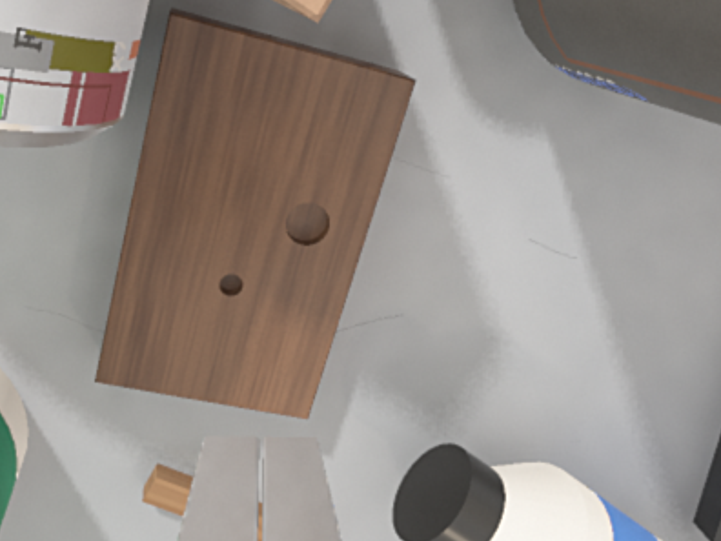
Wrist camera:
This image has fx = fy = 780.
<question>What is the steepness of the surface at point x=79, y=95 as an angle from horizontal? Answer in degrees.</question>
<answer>Approximately 59°.</answer>
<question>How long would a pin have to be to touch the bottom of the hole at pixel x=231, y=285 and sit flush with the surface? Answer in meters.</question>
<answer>Approximately 0.004m.</answer>
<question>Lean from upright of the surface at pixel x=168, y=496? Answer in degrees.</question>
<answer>Approximately 90°.</answer>
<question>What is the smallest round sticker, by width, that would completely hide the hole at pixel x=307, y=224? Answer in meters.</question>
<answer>Approximately 0.011m.</answer>
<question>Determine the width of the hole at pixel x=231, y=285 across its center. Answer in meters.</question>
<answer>Approximately 0.006m.</answer>
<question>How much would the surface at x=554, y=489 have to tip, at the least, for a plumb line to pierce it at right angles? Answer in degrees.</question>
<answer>Approximately 84°.</answer>
